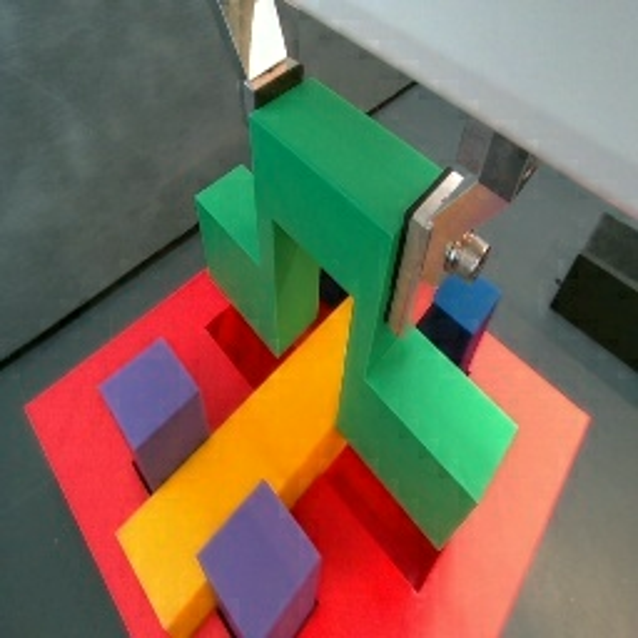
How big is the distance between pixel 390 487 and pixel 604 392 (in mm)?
229

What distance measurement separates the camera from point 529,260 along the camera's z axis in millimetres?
374

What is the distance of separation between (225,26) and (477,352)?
7.86 inches

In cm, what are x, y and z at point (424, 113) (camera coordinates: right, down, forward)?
(15.0, -20.6, 51.2)

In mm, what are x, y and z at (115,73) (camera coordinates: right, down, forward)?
(-166, -158, 328)

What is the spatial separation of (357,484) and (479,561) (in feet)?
0.244

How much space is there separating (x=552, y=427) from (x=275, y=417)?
0.522ft

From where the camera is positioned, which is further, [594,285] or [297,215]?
[594,285]

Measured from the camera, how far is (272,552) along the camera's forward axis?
0.130 m

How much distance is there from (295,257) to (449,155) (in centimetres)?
35.4

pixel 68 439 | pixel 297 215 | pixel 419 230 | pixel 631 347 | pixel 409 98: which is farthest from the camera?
pixel 409 98

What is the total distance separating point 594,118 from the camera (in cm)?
5.5

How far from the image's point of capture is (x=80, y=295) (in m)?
0.315

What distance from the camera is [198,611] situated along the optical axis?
0.158 metres

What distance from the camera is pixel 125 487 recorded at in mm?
194

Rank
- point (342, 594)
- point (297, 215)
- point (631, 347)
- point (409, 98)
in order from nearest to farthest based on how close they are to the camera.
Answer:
point (297, 215)
point (342, 594)
point (631, 347)
point (409, 98)

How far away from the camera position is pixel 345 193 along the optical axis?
118 mm

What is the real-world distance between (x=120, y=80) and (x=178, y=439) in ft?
0.900

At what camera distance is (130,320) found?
318 millimetres

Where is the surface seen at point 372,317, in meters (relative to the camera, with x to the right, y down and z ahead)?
(0.021, -0.001, 0.133)

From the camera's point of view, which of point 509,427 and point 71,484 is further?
point 71,484

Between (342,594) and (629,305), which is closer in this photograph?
(342,594)

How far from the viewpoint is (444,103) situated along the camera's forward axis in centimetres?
52.9
